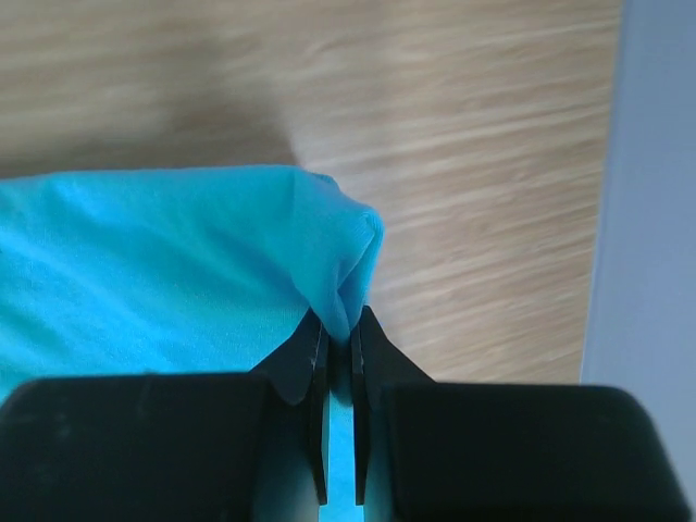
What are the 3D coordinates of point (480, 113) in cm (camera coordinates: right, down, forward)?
(5.7, -6.4, 18.4)

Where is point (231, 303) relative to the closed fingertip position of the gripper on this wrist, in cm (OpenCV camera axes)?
(-4.2, -0.2, 1.0)

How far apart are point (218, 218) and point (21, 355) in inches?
3.42

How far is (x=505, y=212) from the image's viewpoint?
20.6 centimetres

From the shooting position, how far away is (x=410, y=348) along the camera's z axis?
0.720 feet

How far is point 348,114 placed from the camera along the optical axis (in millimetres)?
168

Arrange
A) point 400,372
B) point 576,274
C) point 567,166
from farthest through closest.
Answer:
point 576,274
point 567,166
point 400,372

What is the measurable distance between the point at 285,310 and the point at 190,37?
4.00 inches

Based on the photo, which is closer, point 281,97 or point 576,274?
point 281,97

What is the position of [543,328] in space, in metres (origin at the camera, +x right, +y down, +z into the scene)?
(0.111, 0.039, 0.243)

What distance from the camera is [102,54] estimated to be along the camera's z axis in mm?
138

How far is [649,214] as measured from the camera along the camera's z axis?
0.23 metres

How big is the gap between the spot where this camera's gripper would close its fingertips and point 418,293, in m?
0.07

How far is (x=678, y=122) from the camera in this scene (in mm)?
203

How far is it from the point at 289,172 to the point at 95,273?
0.248 feet

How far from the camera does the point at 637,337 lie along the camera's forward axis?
250mm

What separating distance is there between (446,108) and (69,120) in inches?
5.56

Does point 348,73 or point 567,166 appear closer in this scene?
point 348,73

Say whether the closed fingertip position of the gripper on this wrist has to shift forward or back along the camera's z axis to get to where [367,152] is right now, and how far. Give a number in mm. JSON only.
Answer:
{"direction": "forward", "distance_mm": 26}

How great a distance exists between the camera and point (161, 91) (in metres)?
0.15

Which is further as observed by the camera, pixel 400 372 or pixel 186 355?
pixel 186 355

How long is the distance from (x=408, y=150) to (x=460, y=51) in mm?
44

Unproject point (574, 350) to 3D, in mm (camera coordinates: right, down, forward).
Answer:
(137, 55, 258)

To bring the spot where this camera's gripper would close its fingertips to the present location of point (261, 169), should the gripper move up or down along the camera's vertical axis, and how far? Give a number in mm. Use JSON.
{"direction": "up", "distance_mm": 50}

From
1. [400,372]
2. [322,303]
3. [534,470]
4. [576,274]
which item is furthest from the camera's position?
[576,274]

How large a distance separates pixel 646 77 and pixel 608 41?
0.03 m

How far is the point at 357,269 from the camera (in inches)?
5.21
